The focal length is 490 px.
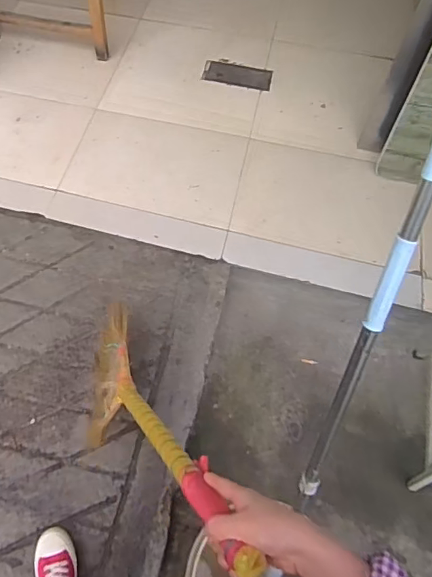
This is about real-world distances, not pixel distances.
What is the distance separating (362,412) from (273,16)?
1724 mm

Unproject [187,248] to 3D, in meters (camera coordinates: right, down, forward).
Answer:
(-0.092, -0.131, 1.532)

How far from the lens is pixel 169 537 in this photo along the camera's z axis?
142.3 centimetres

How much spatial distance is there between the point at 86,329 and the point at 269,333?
1.971 feet

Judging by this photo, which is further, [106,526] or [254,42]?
[254,42]

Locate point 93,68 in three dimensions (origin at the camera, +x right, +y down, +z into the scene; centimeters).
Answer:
(-51.2, -92.1, 189.1)

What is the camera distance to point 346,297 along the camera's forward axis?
5.467 ft

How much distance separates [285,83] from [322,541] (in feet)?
5.821

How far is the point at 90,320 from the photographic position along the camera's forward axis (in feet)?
4.848

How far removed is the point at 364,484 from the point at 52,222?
1.227 meters

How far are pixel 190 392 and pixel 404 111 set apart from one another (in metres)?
1.108

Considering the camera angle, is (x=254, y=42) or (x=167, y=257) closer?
(x=167, y=257)

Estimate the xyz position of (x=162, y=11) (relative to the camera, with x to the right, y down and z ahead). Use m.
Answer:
(-0.244, -1.297, 2.109)

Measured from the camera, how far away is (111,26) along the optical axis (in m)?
2.011

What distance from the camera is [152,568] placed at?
138.7cm

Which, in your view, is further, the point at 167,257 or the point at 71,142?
the point at 71,142

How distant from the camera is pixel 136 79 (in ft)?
6.171

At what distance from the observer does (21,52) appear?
1.891 metres

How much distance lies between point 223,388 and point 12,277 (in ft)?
2.485

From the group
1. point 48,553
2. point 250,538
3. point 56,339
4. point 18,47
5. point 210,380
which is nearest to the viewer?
point 250,538

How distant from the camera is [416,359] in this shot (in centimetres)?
174.2

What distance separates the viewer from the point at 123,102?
180.7cm

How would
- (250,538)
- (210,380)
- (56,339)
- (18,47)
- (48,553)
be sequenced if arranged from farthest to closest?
(18,47)
(210,380)
(56,339)
(48,553)
(250,538)
